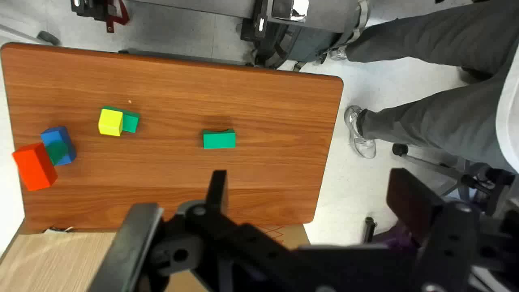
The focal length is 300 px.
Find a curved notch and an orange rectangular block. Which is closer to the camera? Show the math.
Curved notch: at (219, 140), depth: about 53.9 cm
Orange rectangular block: at (35, 166), depth: about 40.5 cm
Comparison: 40.5 < 53.9
Closer: orange rectangular block
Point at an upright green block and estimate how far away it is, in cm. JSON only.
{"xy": [57, 152], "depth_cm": 47.6}
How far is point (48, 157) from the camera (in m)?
0.429
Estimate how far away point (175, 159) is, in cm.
57.0
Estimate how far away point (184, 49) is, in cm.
117.0
